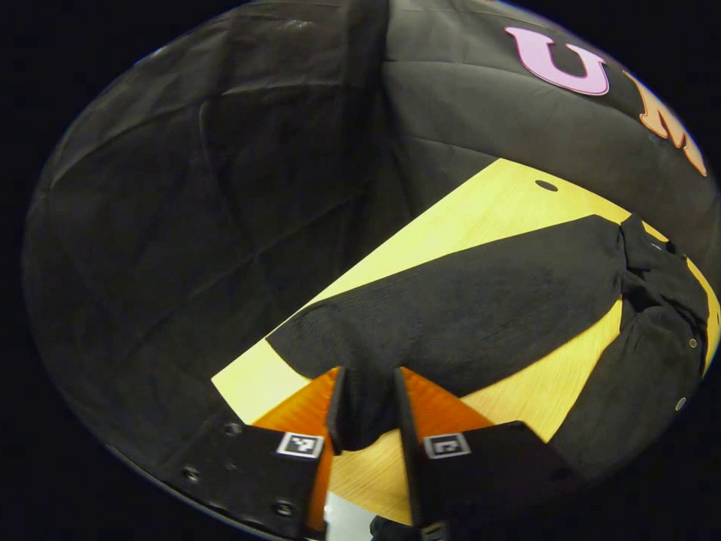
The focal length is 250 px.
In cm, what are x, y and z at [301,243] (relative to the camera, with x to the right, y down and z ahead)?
(-13.5, -6.9, 53.0)

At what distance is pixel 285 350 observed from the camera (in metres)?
0.15

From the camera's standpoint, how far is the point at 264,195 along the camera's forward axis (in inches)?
16.29

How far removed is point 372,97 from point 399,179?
1.127ft

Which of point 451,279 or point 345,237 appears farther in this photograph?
point 345,237

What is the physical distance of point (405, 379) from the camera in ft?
0.37

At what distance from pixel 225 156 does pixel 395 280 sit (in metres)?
0.37

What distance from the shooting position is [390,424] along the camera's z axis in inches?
4.17

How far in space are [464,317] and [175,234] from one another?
417mm

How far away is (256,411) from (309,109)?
1.850 feet

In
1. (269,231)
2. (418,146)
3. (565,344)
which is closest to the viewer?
(565,344)

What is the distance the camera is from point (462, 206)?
267 mm

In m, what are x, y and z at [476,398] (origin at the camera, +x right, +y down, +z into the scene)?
(0.069, 0.088, 0.112)

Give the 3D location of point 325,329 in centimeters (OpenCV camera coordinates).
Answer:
(-2.4, 4.6, 15.9)

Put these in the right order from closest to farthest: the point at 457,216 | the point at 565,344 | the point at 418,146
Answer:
the point at 565,344 → the point at 457,216 → the point at 418,146

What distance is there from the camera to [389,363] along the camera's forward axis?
0.14 metres

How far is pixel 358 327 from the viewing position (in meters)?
0.16

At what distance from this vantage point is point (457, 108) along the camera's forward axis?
477mm

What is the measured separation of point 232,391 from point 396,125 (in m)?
0.82

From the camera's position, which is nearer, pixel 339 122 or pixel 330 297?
pixel 330 297

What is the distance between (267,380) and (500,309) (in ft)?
0.58

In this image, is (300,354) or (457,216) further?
(457,216)

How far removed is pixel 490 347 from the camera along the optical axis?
0.13 metres
